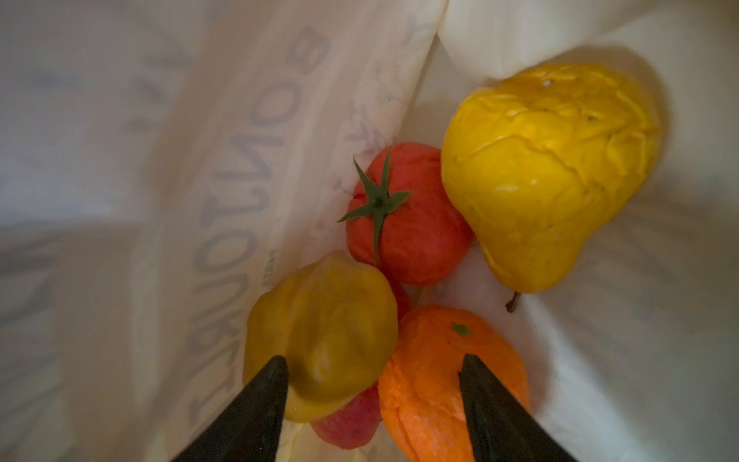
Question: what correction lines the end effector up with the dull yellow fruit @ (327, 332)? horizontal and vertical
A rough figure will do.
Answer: 2 centimeters left, 0 centimeters up

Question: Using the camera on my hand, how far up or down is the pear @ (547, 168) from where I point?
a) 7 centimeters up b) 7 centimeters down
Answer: a

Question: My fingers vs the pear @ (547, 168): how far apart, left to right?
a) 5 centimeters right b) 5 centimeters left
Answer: a

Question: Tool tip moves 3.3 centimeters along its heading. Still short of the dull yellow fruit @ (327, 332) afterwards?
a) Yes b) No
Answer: b

